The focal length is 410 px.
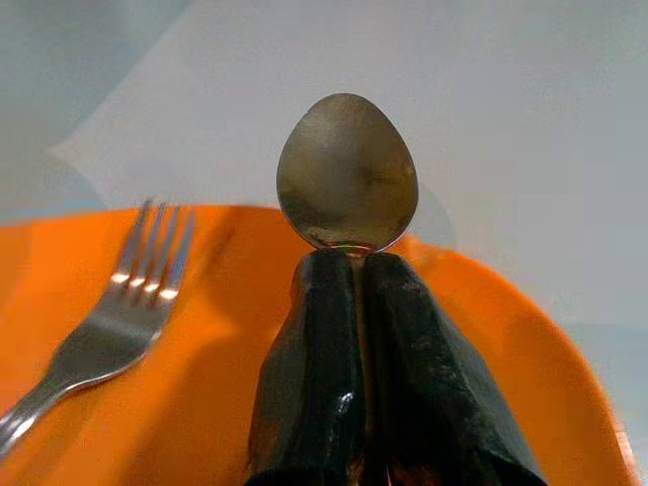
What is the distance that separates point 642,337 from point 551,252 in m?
0.038

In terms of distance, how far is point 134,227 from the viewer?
145mm

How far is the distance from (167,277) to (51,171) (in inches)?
3.65

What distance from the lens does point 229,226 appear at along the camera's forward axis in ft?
0.483

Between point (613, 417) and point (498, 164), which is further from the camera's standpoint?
point (498, 164)

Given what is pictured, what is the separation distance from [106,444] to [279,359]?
0.234 feet

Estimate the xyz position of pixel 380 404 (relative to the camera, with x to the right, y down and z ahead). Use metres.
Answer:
(0.009, 0.027, 0.067)

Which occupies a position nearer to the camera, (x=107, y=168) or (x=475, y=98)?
(x=107, y=168)

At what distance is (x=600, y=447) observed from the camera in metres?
0.096

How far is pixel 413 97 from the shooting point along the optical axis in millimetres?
234

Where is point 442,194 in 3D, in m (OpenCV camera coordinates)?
(0.049, -0.018, 0.169)

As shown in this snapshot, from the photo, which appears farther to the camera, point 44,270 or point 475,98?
point 475,98

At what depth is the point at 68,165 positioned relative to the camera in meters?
0.182

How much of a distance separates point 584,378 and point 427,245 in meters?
0.059

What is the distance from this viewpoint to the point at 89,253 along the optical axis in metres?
0.140

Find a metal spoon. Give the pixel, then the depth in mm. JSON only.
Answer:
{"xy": [348, 172], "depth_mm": 121}

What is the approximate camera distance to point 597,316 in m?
0.123

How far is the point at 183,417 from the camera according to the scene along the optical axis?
110mm
